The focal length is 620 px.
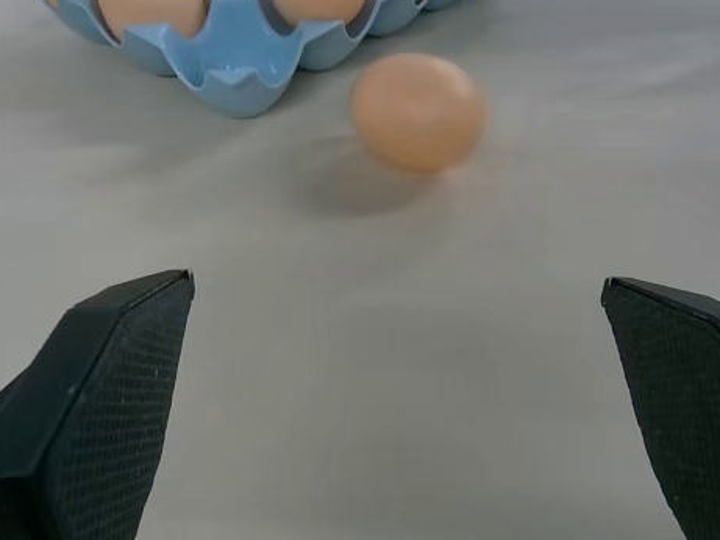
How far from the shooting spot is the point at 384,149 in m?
0.215

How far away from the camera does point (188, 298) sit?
0.103 meters

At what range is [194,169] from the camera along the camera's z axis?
0.220 m

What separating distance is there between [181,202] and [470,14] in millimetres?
199

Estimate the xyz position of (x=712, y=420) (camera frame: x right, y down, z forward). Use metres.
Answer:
(0.042, 0.018, 0.073)

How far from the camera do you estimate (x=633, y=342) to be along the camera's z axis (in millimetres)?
96

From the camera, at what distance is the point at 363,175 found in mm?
220

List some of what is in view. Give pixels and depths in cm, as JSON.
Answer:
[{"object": "loose egg", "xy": [419, 110], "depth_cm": 19.6}, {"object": "carton", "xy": [231, 50], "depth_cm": 24.0}]

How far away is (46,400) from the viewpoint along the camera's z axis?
6.2 centimetres

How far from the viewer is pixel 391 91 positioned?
202 mm

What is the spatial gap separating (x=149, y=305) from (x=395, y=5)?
22.4cm

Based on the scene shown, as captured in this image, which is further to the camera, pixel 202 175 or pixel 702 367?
pixel 202 175

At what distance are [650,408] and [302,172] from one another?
156 mm

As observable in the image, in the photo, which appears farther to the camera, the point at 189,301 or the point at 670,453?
the point at 189,301

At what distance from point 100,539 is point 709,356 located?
73 mm

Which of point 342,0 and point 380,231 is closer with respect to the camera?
point 380,231

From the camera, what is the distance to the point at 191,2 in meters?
0.239

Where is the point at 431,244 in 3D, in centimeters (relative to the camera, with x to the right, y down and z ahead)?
(2.2, -0.8, 19.5)
